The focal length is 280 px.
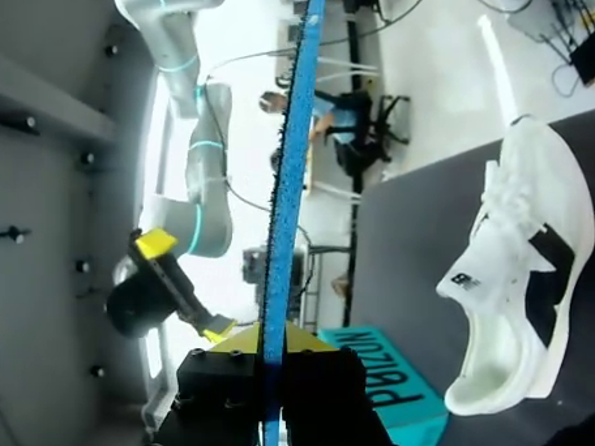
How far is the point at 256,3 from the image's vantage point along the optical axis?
3127mm

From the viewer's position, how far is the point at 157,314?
10.77 inches

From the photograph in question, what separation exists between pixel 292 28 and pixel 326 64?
765mm

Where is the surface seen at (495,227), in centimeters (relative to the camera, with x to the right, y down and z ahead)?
(17.0, 0.4, 19.2)

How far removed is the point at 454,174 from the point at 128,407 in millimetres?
4436

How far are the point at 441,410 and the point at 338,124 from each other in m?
2.042

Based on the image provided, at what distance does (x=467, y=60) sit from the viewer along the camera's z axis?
1177mm

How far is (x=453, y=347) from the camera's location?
0.352 meters

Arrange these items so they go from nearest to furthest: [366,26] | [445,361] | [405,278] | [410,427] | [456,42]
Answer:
1. [410,427]
2. [445,361]
3. [405,278]
4. [456,42]
5. [366,26]

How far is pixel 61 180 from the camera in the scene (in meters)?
2.090

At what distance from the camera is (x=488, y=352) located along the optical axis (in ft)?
0.688

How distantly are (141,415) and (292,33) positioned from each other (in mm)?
5600

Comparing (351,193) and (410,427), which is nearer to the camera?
(410,427)

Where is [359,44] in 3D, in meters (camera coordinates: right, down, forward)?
(0.920, -2.479, 3.216)

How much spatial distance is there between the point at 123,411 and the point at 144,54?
196.33 inches

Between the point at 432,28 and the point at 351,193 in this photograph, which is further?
the point at 351,193

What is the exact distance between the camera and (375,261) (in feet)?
2.485

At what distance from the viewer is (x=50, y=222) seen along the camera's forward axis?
6.350 ft

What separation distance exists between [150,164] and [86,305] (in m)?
1.925

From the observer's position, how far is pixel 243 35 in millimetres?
3145

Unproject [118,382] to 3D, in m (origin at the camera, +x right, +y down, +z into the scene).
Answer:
(-2.446, 2.269, 2.762)

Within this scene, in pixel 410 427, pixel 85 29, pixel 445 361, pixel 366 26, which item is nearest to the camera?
pixel 410 427

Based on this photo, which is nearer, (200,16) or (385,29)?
(385,29)
